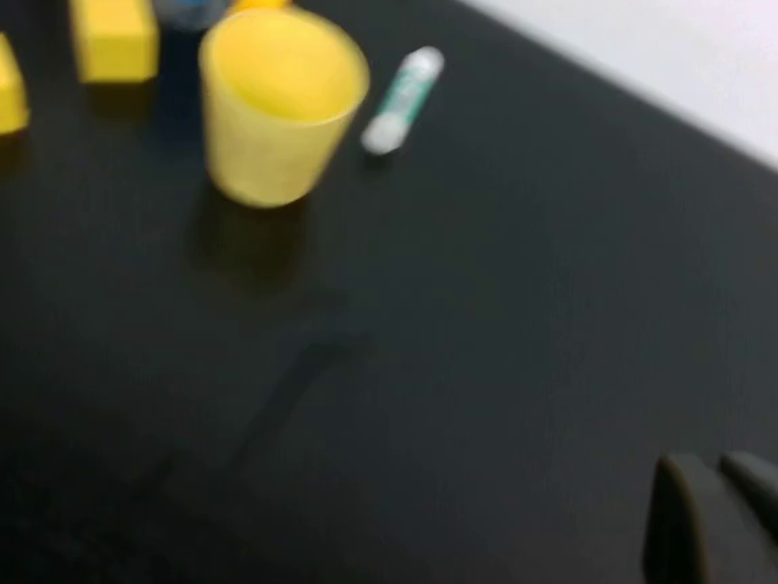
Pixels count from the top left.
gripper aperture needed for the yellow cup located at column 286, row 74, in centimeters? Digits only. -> 8.2
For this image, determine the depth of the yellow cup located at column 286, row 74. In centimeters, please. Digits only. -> 45.3
